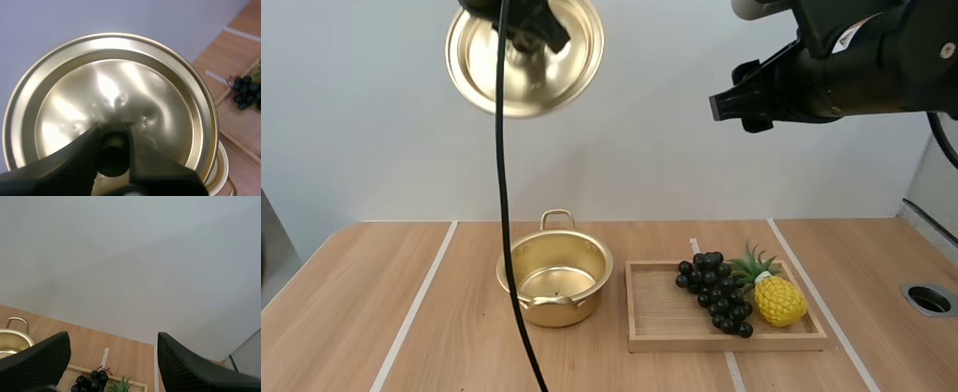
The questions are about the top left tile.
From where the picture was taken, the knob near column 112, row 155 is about 11.1 centimetres away.
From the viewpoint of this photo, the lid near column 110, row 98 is 13.7 centimetres away.
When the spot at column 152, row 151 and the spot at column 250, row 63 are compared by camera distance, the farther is the spot at column 250, row 63.
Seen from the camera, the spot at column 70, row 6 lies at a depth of 22.9 centimetres.
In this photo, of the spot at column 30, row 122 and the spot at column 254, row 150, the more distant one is the spot at column 254, row 150.
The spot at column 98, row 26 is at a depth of 27.0 centimetres.
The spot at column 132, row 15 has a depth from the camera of 29.7 centimetres.
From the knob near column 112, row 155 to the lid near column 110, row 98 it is 4.8 centimetres.
